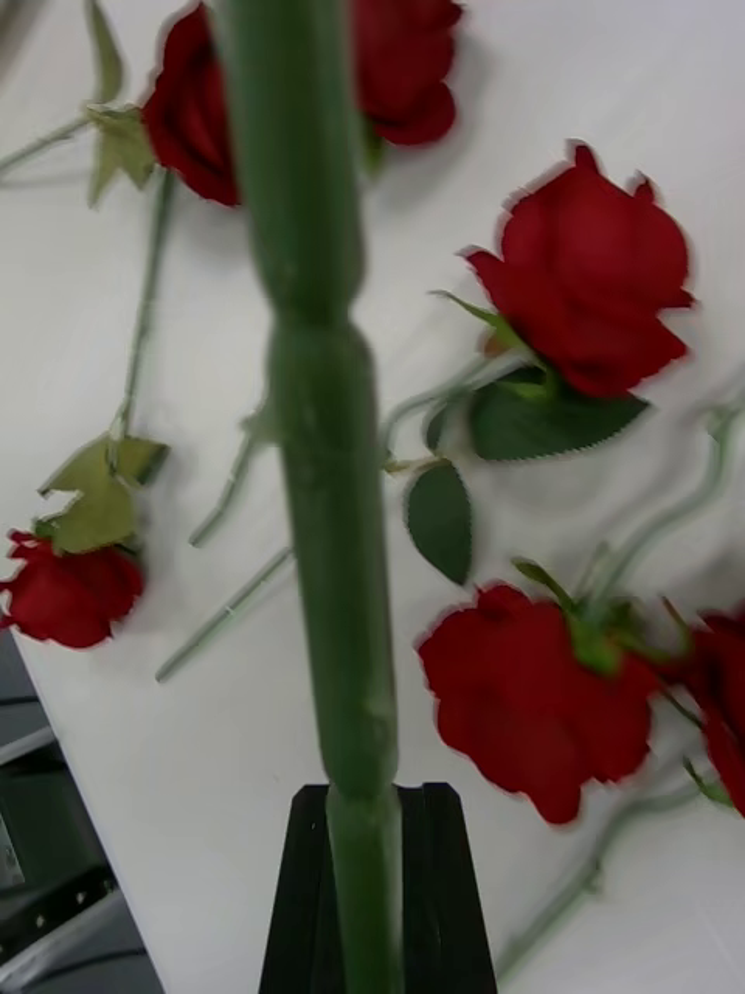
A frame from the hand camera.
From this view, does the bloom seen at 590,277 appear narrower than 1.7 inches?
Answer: No.
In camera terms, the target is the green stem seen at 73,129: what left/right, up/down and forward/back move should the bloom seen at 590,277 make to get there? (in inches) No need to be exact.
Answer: 11 inches left, 8 inches up and 10 inches forward.
